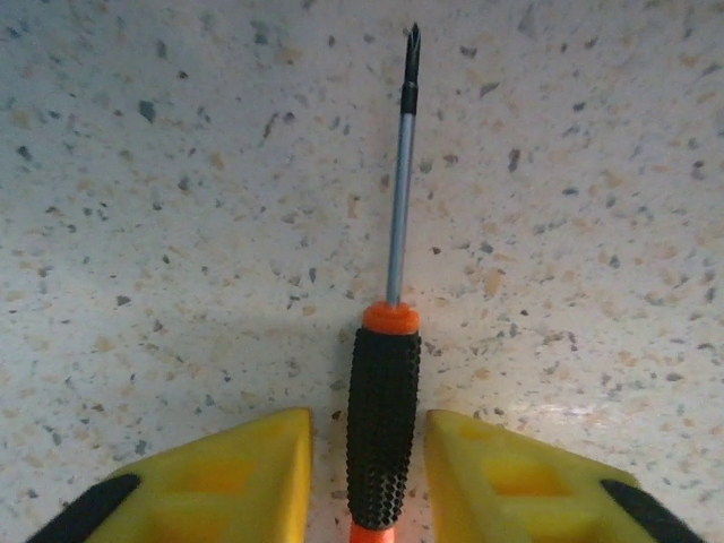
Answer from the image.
- Should the arm shift up or down, in the image from its camera, to be aimed at the screwdriver? Answer in a sentence.
- For pointing at the screwdriver, the required shift in the wrist image is up.
- What is the lateral distance, with direction, from the gripper tips to the screwdriver in metres? Answer in a sentence.
- The lateral shift required before the jaws line up with the screwdriver is 0.003 m to the right.
